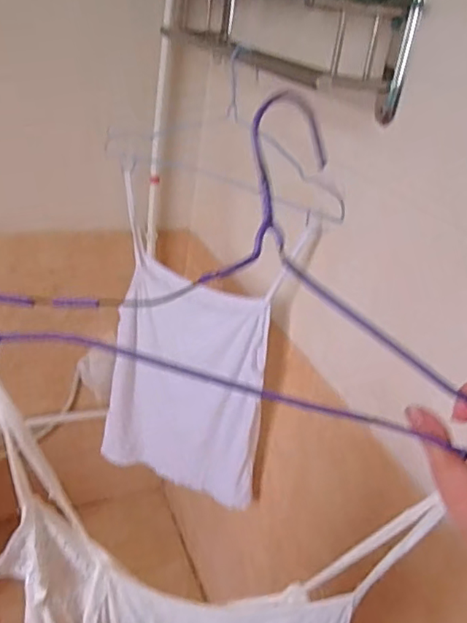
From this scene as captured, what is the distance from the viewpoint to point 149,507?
1.628m

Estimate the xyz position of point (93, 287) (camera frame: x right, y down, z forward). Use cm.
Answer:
(-31.5, -5.3, 126.5)

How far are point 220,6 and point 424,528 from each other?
37.96 inches

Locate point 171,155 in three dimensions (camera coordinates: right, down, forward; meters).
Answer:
(-0.133, -0.329, 1.213)

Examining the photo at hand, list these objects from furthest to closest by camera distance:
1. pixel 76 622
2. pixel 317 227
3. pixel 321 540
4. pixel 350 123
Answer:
pixel 321 540, pixel 317 227, pixel 350 123, pixel 76 622

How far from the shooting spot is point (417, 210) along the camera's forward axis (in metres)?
0.681

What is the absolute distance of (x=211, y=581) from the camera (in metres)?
1.370

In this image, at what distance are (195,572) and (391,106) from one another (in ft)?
4.046

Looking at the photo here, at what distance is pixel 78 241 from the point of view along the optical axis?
124.2cm

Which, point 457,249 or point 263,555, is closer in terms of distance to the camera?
point 457,249

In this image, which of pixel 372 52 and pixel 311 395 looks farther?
pixel 311 395

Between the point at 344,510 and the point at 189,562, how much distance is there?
32.17 inches

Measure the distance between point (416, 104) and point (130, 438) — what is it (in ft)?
2.527

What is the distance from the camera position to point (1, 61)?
3.705ft

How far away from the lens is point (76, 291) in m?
1.250

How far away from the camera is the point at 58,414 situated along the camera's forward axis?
140.9 cm

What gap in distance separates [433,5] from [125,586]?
64.3 cm

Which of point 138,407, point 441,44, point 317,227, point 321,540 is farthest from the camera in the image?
point 138,407

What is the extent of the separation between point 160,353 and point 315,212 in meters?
0.362

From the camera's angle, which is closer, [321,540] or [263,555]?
[321,540]

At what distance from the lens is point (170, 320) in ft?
3.160

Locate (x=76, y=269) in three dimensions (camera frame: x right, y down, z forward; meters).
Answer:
(-0.347, -0.093, 1.247)

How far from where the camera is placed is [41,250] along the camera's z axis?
1198 mm
